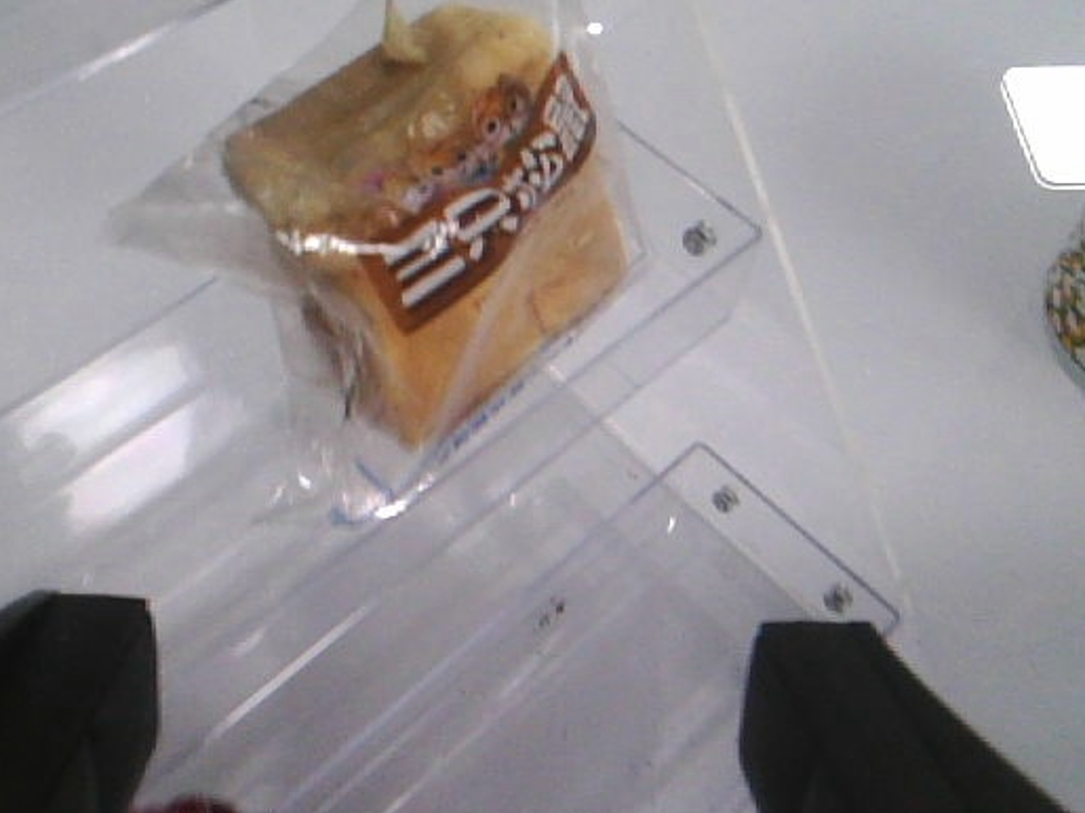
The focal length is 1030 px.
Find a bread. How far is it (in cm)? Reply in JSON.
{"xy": [435, 192], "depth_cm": 18.6}
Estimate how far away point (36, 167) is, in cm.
44.3
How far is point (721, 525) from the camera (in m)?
0.35
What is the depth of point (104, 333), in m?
0.40
